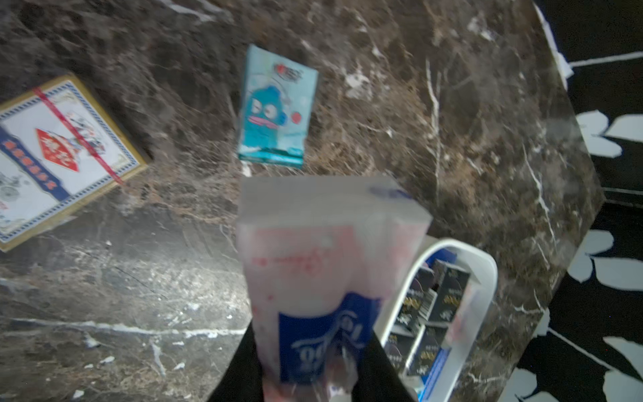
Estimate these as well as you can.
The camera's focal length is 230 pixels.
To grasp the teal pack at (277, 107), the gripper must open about 5.2 centimeters.
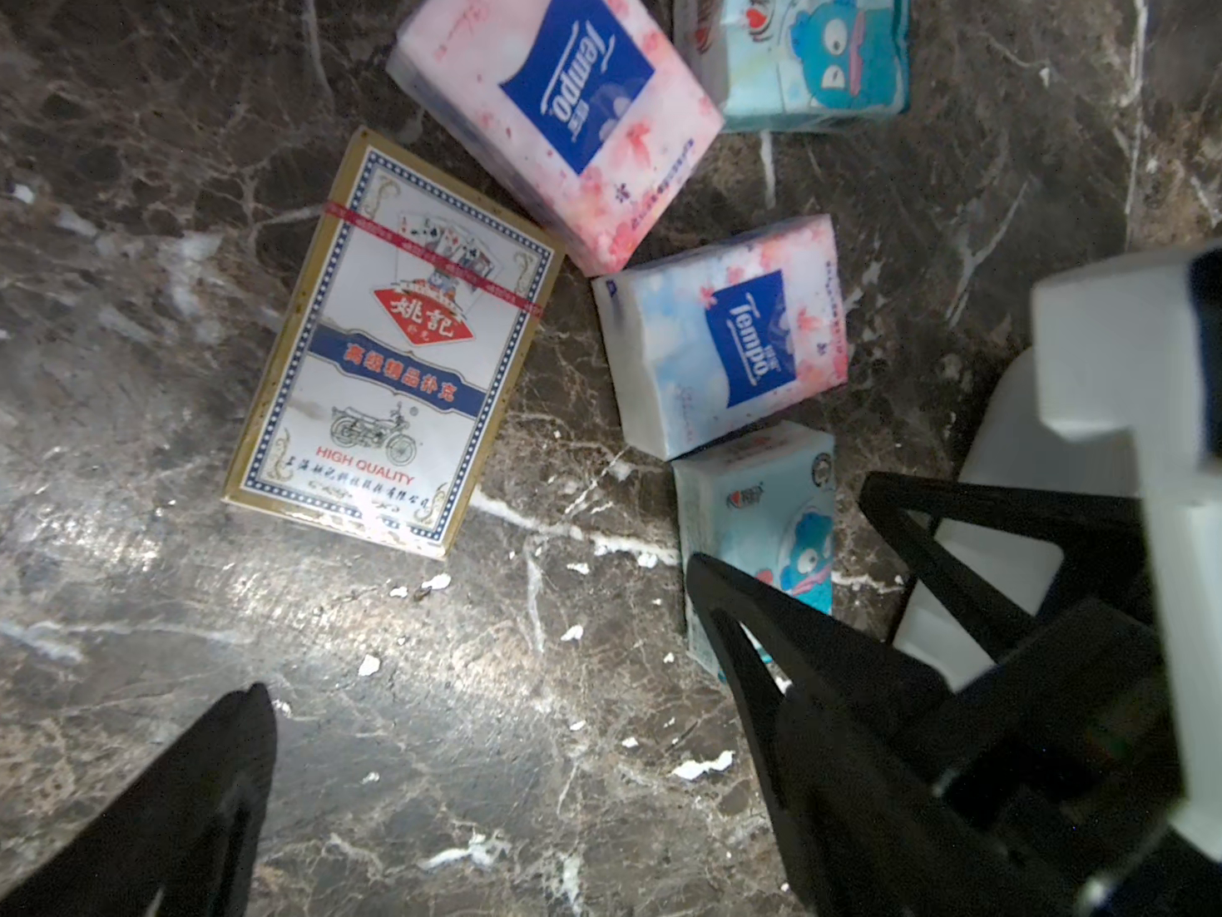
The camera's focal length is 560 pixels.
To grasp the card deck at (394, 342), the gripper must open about 5.6 centimeters.
